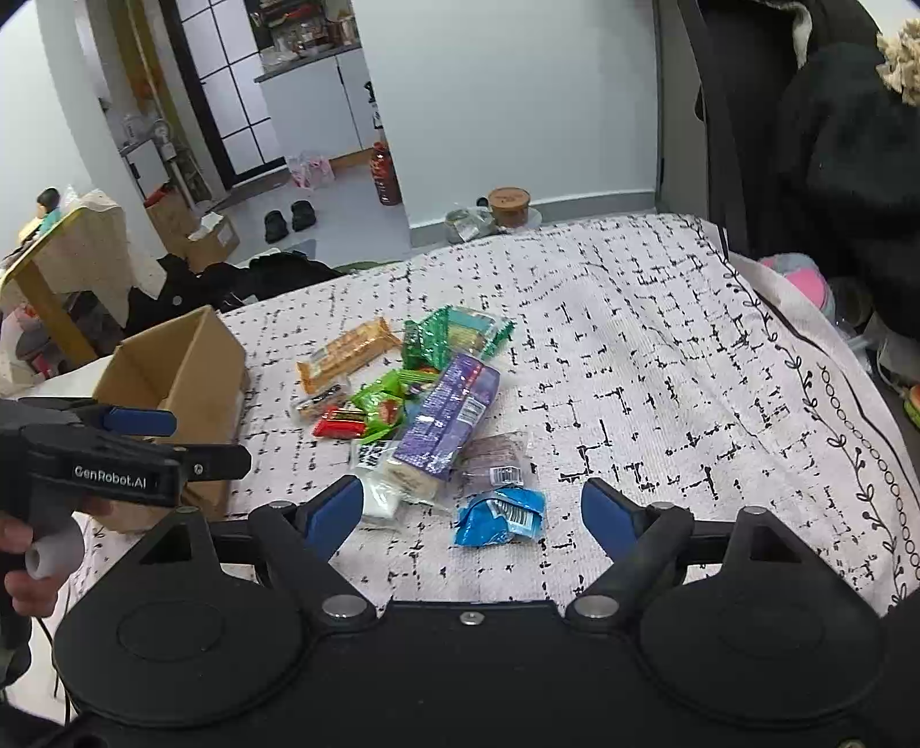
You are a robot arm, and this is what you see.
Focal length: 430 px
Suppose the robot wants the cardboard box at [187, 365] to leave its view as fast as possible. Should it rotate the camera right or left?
right
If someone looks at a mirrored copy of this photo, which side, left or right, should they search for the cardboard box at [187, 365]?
right
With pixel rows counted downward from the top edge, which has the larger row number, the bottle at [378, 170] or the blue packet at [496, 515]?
the blue packet
